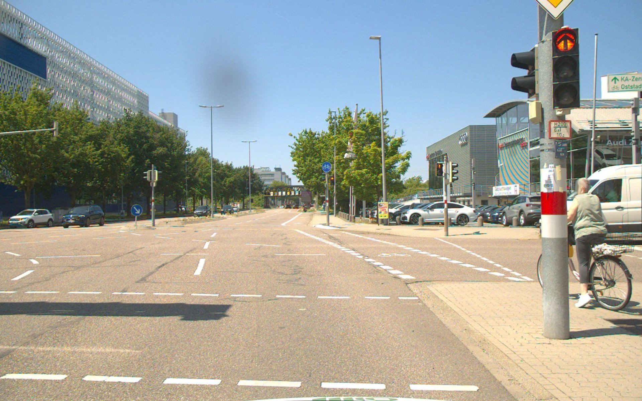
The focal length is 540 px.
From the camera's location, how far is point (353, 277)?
1052cm

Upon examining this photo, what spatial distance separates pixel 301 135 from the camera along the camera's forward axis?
221 ft

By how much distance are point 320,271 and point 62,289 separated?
4.94 m

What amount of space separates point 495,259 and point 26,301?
10213 millimetres

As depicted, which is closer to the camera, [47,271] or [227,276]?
[227,276]

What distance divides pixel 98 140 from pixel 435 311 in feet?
218

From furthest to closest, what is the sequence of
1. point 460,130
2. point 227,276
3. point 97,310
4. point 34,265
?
point 460,130 → point 34,265 → point 227,276 → point 97,310

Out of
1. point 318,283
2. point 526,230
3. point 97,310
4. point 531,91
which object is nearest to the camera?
point 531,91

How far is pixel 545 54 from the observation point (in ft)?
19.5

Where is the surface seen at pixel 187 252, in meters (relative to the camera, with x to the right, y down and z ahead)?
(-3.94, 1.50, 15.26)

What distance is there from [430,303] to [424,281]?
2151 millimetres

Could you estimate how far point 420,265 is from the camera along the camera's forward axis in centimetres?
1244

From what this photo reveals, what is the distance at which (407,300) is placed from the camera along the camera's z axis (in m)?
8.19

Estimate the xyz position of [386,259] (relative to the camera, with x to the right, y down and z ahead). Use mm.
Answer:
(1495, 1478, 13390)

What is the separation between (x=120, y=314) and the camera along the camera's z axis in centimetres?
695

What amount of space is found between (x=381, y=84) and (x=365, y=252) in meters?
16.9

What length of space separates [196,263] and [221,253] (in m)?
2.45

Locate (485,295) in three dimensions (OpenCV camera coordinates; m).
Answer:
(2.49, 1.48, 8.47)

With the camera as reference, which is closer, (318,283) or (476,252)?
(318,283)

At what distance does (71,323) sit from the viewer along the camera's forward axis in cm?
652

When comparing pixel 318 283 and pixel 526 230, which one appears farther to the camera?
pixel 526 230

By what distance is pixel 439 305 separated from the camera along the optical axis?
7804 mm

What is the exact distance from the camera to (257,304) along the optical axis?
7761 millimetres
